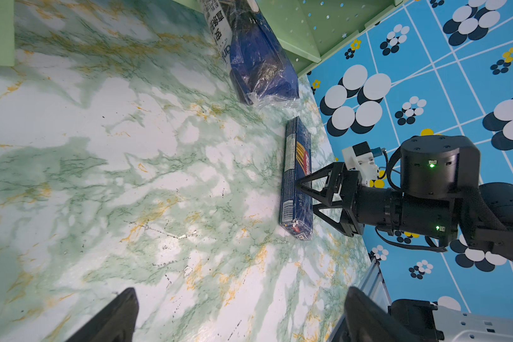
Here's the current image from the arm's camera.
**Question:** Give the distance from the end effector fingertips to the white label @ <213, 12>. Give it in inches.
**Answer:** 7.9 inches

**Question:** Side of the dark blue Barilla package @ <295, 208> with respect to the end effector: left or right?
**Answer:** right

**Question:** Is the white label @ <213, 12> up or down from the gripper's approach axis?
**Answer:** up

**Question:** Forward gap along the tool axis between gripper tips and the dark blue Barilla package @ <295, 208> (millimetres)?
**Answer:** 255 millimetres

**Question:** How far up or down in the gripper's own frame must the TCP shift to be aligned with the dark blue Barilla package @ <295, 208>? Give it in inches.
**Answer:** 5.1 inches down

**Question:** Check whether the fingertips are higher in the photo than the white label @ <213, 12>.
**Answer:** no

